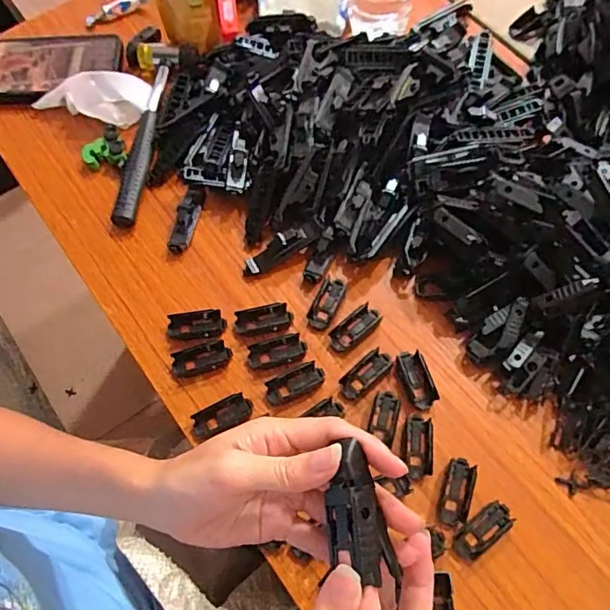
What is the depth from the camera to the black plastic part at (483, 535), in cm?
38.5
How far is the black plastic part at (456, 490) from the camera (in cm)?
39.4
